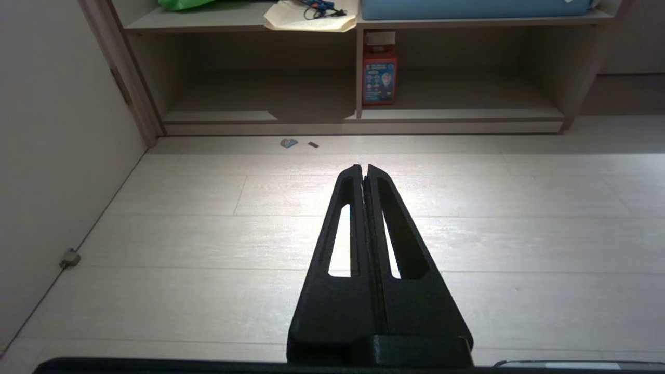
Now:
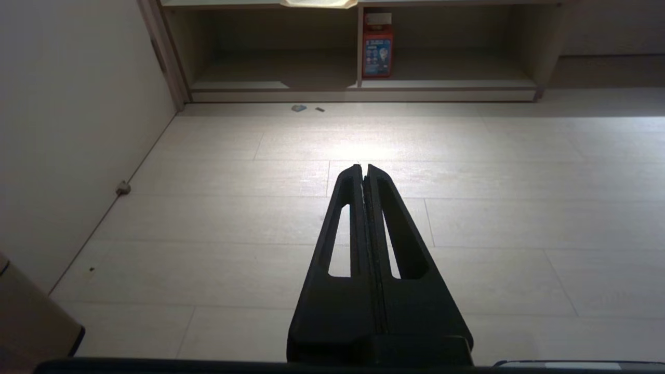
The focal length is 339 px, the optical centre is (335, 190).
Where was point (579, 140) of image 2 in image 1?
[620, 185]
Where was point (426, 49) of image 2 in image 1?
[434, 69]
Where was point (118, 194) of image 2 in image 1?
[63, 267]
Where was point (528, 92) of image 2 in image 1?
[554, 123]
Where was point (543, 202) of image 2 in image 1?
[588, 276]
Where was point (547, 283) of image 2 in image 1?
out of view
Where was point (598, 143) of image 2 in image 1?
[643, 190]
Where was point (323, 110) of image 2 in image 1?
[317, 145]
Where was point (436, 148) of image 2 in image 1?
[451, 197]
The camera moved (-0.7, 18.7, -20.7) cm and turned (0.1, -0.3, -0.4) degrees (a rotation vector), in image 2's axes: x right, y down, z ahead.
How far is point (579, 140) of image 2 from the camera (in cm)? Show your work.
Match in image 1: (620, 185)
Lens distortion: small
Corrected for the turn = (620, 185) rotated by (-0.1, 0.3, 0.4) degrees = (623, 188)
Shift in y = 188 - 140 = 48 px
Pixels from centre = 188 - 190 = -2 px
Depth = (focal length * move down - pixels from centre * move ahead) / shift = (339 * 18.7 - (-2) * (-20.7)) / 48 = (6339.3 - 41.4) / 48 = 6297.9 / 48 = 131.2 cm
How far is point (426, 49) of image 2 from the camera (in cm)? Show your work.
Match in image 1: (434, 69)
Lens distortion: small
Corrected for the turn = (434, 69) rotated by (-0.1, 0.3, 0.4) degrees = (437, 70)
Shift in y = 70 - 49 = 21 px
Pixels from centre = 70 - 190 = -120 px
Depth = (focal length * move down - pixels from centre * move ahead) / shift = (339 * 18.7 - (-120) * (-20.7)) / 21 = (6339.3 - 2484) / 21 = 3855.3 / 21 = 183.6 cm
